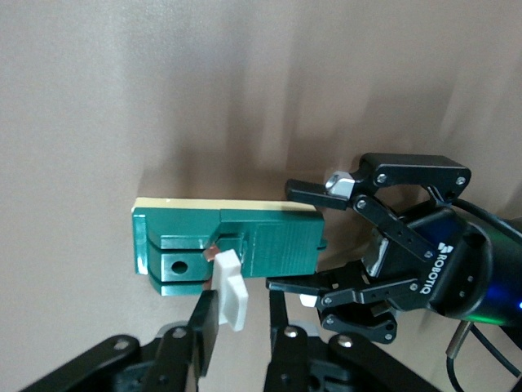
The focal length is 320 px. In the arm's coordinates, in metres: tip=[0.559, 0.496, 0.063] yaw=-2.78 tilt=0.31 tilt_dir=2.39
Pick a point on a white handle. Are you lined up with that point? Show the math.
White handle: at (230, 288)
Where the gripper would land: (242, 312)
Gap right in the image ≈ -0.006 m
Gap up in the image ≈ 0.020 m
Image right, in the arm's axes = (cos(yaw), sin(yaw)) = (cos(-2.78), sin(-2.78)) = (-0.935, -0.354)
Image up, in the arm's axes = (-sin(yaw), cos(yaw)) = (0.354, -0.935)
Move = gap right × image right + gap up × image up = -0.006 × (-0.935, -0.354) + 0.020 × (0.354, -0.935) = (0.013, -0.017) m
New position = tip + move = (0.559, 0.496) + (0.013, -0.017) = (0.572, 0.479) m
Distance to move = √(0.013² + (-0.017)²) = 0.021 m
Lined up (within 0.02 m)? 0.021 ≥ 0.02, so no
